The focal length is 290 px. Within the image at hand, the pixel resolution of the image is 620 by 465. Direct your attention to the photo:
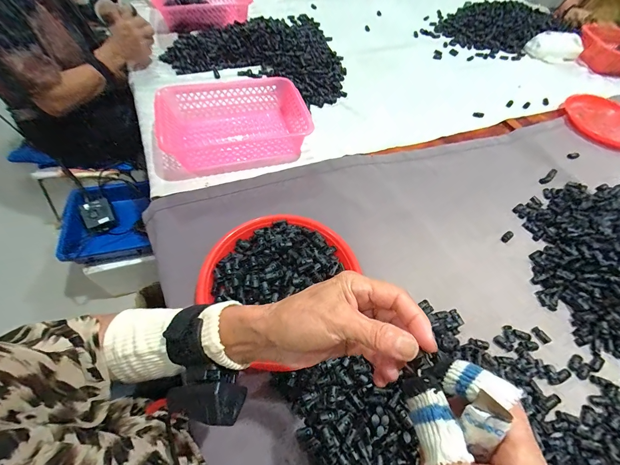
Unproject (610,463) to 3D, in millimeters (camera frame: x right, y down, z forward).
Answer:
(391, 300, 377)

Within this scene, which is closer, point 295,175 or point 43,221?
point 295,175

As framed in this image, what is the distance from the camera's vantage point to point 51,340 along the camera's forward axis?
0.238 metres

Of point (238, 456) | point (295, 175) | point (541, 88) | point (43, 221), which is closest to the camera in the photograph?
point (238, 456)

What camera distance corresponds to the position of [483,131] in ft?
2.579

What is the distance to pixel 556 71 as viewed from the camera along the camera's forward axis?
38.61 inches

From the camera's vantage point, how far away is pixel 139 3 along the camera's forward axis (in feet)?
3.409

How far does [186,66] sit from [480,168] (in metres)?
0.844

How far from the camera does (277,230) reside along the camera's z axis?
1.693 feet

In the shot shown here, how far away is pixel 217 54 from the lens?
86.9cm

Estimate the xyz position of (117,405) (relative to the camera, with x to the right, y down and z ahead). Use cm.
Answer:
(-25.0, 22.5, 37.7)

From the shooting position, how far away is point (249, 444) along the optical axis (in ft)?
1.222

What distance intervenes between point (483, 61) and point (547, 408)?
41.55 inches

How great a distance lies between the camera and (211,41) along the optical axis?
0.931m

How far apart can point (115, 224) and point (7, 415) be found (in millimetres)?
773

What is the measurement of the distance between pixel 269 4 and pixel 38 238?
1198 mm

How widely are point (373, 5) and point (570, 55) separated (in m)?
0.735

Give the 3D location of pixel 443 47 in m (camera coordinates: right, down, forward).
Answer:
(0.474, -0.656, 1.026)

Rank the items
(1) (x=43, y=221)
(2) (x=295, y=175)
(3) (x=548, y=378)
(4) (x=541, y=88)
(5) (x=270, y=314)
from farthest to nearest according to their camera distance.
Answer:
(1) (x=43, y=221), (4) (x=541, y=88), (2) (x=295, y=175), (3) (x=548, y=378), (5) (x=270, y=314)

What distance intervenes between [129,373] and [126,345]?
32 millimetres

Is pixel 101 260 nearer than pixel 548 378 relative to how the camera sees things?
No

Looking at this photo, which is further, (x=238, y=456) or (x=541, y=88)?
(x=541, y=88)

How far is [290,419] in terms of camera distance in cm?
38.3
